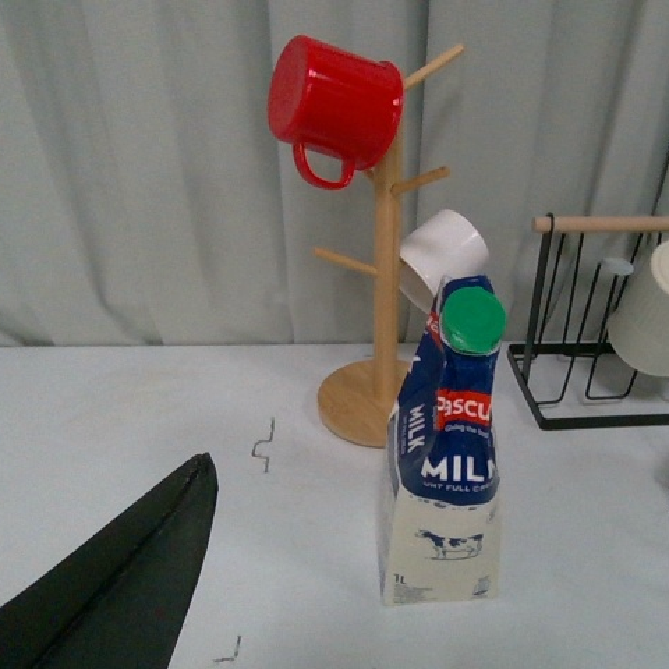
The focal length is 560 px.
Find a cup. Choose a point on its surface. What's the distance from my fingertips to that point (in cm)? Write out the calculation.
Where the fingertips would meet: pixel (432, 460), depth ≈ 10.2 cm
Cup: pixel (335, 101), depth ≈ 34.7 cm
Forward = object depth - fingertip depth = 34.7 - 10.2 = 24.5 cm
Right of the fingertips ≈ -3.9 cm
Down from the fingertips ≈ -17.3 cm
Distance = √(forward² + right² + down²) = √(24.5² + (-3.9)² + (-17.3)²) = 30.2 cm
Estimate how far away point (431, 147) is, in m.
0.48
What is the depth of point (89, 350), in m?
0.61
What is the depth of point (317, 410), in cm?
52.8
